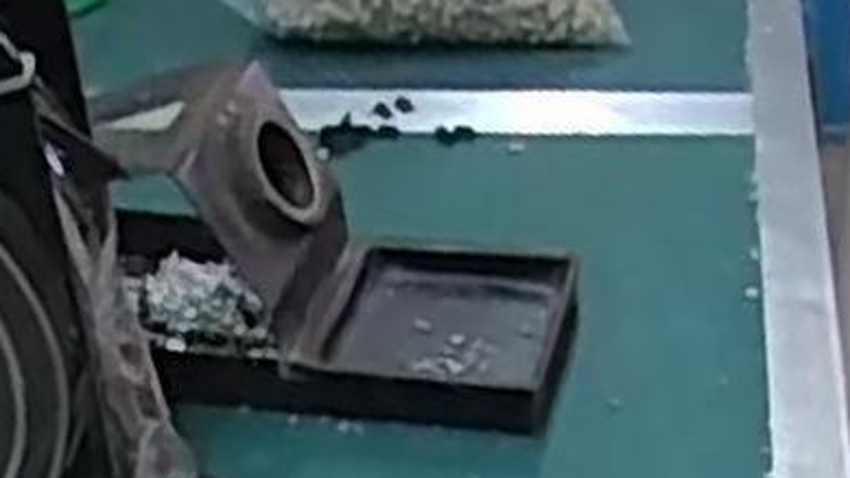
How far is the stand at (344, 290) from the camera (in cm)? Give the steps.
Endpoints: (126, 257), (571, 257)
Real span: about 12.3 cm
Apparent span = 571 - 126 = 445 px
Focal length: about 1690 px
Distance = focal length * real span / apparent span = 1690 * 12.3 / 445 = 46.7 cm
